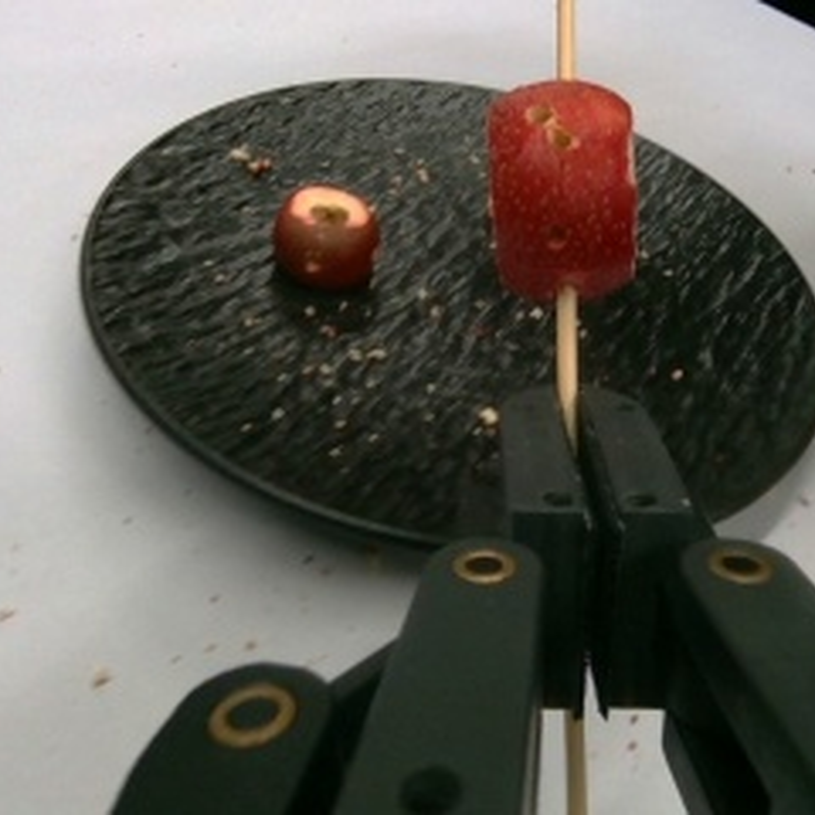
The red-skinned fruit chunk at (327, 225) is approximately 0.029 m in width.
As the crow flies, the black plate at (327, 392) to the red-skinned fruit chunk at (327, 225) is 0.050 m.
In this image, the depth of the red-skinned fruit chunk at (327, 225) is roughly 0.200 m.
